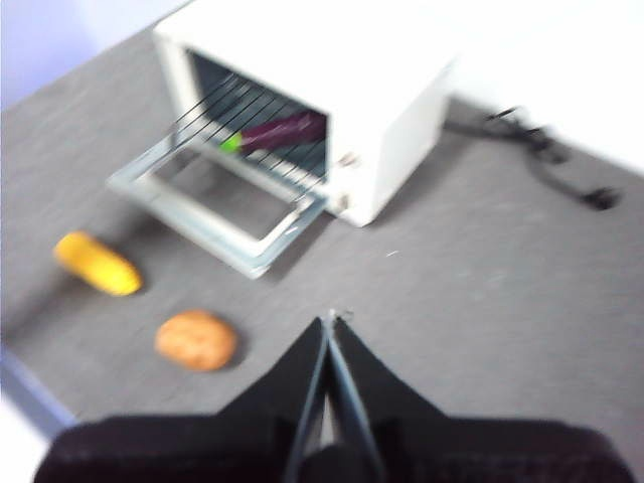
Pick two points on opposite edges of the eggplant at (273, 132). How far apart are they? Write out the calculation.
Physical size ≈ 3.9 cm
Opposite edges: (271, 121), (276, 148)
Size in the image = sqrt((276 - 271)^2 + (148 - 121)^2) = 27 px
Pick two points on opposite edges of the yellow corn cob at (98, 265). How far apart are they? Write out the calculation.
Physical size ≈ 5.1 cm
Opposite edges: (87, 282), (109, 249)
Size in the image = sqrt((109 - 87)^2 + (282 - 249)^2) = 40 px
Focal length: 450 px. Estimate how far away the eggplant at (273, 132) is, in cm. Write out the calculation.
Distance = focal length * physical size / size in the image = 450 * 3.9 / 27 = 65.0 cm
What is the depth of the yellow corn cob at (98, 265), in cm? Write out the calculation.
Distance = focal length * physical size / size in the image = 450 * 5.1 / 40 = 57.4 cm
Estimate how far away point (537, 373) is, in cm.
56.2
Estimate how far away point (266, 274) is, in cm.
64.0
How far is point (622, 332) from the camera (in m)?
0.596
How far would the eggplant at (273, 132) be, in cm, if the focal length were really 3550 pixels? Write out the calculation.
Distance = focal length * physical size / size in the image = 3550 * 3.9 / 27 = 512.8 cm
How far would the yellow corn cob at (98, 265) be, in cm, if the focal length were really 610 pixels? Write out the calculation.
Distance = focal length * physical size / size in the image = 610 * 5.1 / 40 = 77.8 cm
